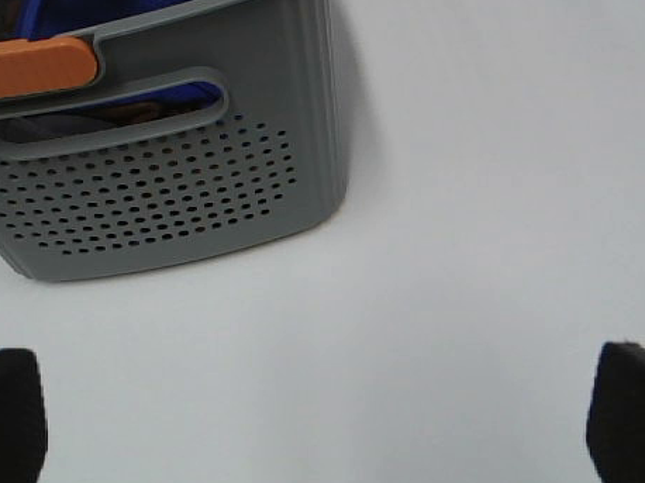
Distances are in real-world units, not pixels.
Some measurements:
Operator: What's the as-the-crow-flies distance from point x=317, y=23 to point x=234, y=127?
Robot: That's roughly 7.0 cm.
Operator: When you look at this picture and think about how far things are from the camera, which would you say is nearer, point x=317, y=23 or point x=211, y=389?
Robot: Closer: point x=317, y=23
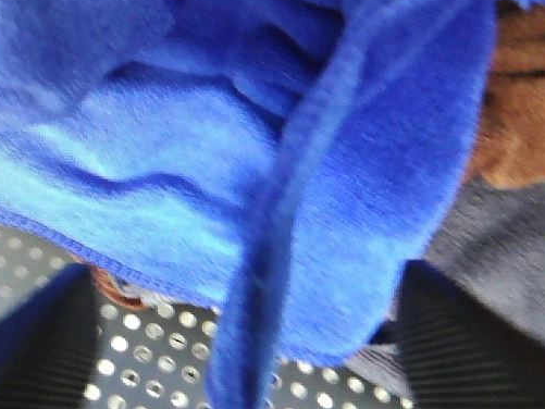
Operator: What's the as-the-crow-flies distance from the grey cloth near x=508, y=250 to the grey perforated basket near x=150, y=381?
Robot: That's roughly 13.7 cm.
Operator: When you look at this picture and think about how far things are from the camera, which would you say is nearer, point x=350, y=364 or the grey cloth near x=508, y=250?
Robot: Closer: the grey cloth near x=508, y=250
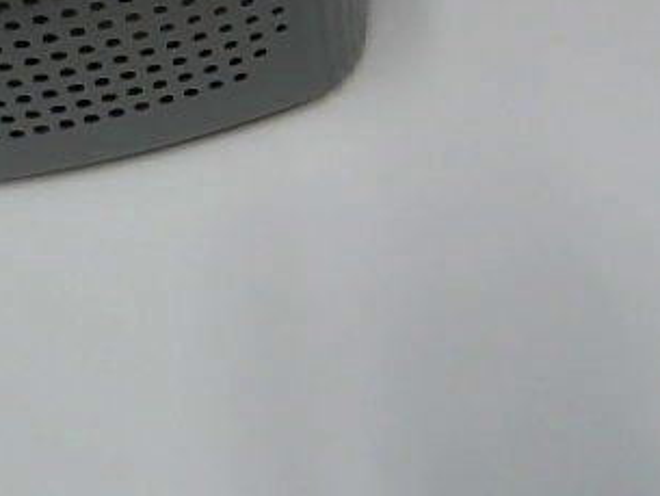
Operator: What's the as-the-crow-flies distance from the grey perforated basket near x=78, y=44 to point x=522, y=170?
Robot: That's roughly 17.9 cm.
